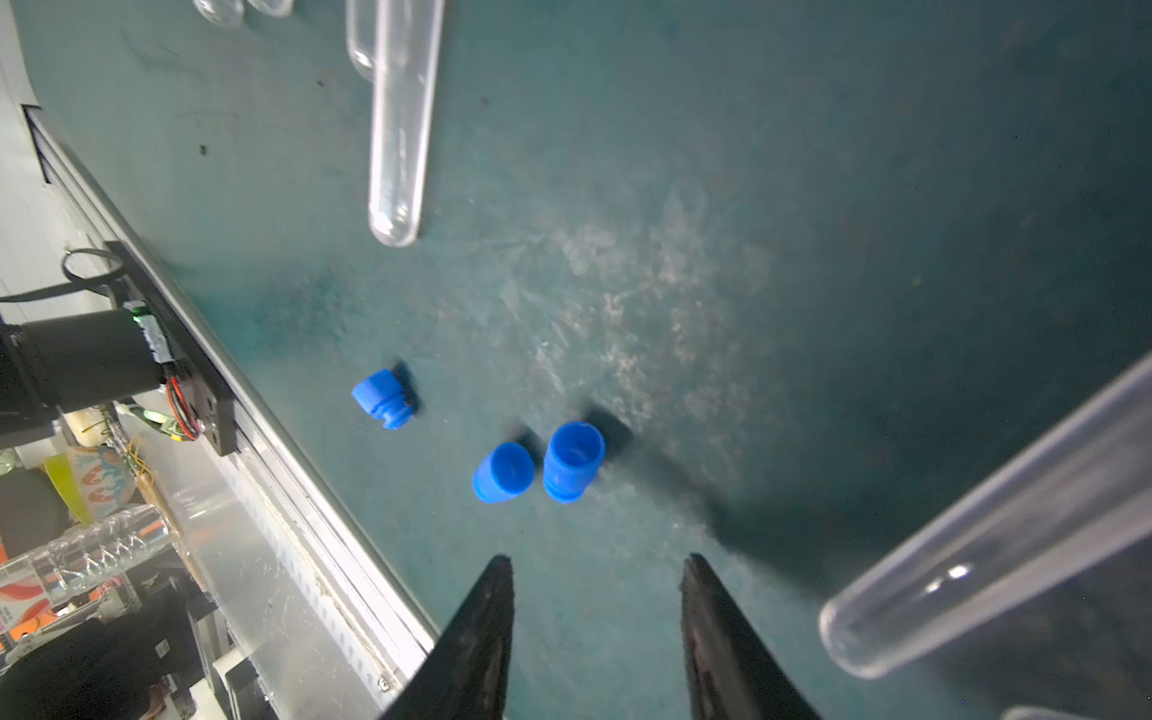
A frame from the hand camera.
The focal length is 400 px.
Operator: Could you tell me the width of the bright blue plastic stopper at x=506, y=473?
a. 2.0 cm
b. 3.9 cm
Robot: a.
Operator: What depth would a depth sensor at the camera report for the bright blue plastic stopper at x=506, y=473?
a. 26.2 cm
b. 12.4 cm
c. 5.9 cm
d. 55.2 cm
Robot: b.
